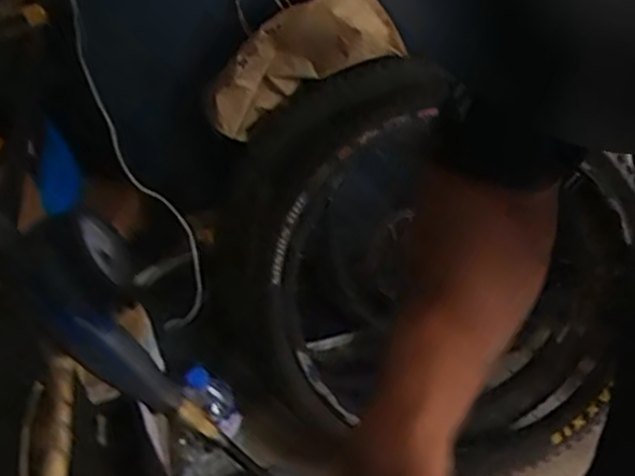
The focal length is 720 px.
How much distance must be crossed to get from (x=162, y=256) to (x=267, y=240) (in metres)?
0.22

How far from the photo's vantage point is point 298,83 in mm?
1179

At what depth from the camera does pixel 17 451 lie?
49.3 cm

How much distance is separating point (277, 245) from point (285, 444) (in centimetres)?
49.7

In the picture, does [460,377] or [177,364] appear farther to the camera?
[177,364]

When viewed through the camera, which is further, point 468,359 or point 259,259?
point 259,259

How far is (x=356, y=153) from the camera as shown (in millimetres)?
1148

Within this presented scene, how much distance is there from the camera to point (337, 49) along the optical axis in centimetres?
108.9

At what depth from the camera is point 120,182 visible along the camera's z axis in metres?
1.17

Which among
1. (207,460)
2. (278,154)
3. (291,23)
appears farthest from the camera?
(207,460)

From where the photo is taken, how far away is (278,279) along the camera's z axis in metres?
1.17

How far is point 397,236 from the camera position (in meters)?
1.26

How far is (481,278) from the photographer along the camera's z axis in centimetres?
38.8

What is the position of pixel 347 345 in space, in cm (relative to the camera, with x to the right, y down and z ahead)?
(6.6, 23.2, 156.5)

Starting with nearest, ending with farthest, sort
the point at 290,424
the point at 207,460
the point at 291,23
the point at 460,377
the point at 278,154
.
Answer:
the point at 460,377
the point at 291,23
the point at 278,154
the point at 207,460
the point at 290,424

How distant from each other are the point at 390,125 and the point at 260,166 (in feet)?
0.72

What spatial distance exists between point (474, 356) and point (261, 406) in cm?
107.5

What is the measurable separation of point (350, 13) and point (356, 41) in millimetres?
41

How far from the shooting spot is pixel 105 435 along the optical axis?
0.71 meters

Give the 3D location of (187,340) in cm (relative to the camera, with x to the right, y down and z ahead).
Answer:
(-19.6, 15.6, 113.6)

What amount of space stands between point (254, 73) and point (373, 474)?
0.95m

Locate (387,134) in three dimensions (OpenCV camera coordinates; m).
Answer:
(0.110, -0.161, 1.133)
